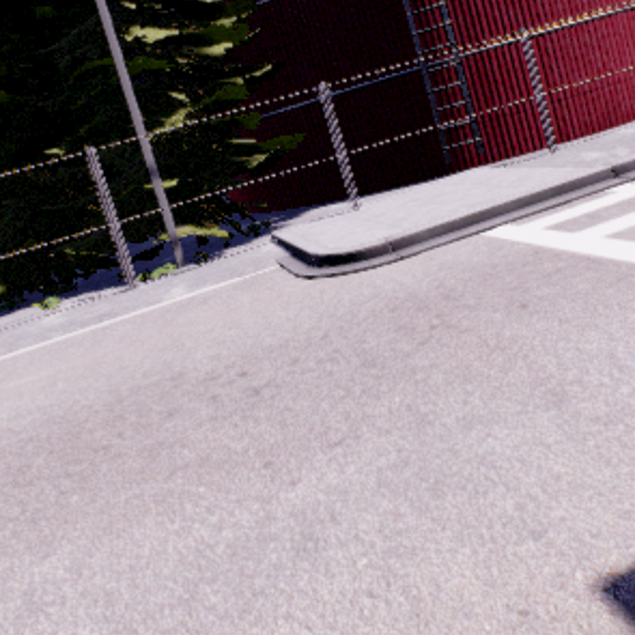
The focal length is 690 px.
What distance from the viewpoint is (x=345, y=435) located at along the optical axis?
18.5 feet

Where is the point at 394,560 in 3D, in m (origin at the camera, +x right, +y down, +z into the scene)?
(0.42, 1.28, 4.04)

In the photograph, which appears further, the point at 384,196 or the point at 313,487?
the point at 384,196

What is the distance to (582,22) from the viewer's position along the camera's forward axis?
16956mm

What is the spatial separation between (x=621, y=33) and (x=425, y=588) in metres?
17.9

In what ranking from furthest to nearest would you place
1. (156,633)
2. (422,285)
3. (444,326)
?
(422,285), (444,326), (156,633)

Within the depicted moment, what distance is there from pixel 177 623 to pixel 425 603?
54.3 inches

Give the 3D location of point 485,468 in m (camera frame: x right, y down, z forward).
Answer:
(1.07, 0.91, 4.62)

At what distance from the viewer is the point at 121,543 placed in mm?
5074

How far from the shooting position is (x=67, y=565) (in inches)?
198

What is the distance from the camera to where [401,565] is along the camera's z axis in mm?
3989

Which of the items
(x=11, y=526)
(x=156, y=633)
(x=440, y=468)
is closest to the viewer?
(x=156, y=633)

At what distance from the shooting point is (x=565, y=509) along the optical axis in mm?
4018

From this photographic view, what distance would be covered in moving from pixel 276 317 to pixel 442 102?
34.3 feet

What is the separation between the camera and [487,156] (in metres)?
17.8

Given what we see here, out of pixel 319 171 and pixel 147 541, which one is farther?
pixel 319 171

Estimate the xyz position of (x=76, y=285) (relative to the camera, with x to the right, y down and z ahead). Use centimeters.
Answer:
(-597, -90, 1711)

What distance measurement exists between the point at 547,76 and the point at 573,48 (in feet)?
3.33

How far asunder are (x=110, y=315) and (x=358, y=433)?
855 cm

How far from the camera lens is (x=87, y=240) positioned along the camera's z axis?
16499 millimetres

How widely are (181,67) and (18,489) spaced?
12117 mm

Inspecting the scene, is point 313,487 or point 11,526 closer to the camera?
point 313,487

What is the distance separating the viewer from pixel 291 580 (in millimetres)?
4147
